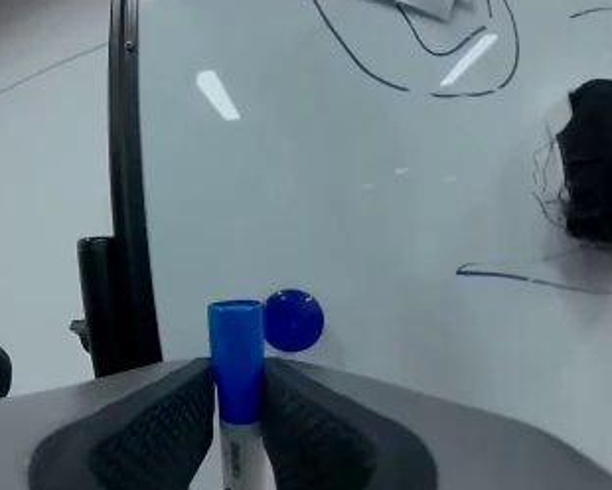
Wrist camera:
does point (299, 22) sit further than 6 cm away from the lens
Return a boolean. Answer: true
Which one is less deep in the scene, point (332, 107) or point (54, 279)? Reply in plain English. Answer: Point (332, 107).
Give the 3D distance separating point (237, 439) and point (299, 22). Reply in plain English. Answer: ~19.7 cm
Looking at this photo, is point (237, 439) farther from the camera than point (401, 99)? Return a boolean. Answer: false
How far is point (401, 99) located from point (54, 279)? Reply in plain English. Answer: Close to 145.6 cm.
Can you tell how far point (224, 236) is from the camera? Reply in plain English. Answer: Estimated at 14.0 cm.
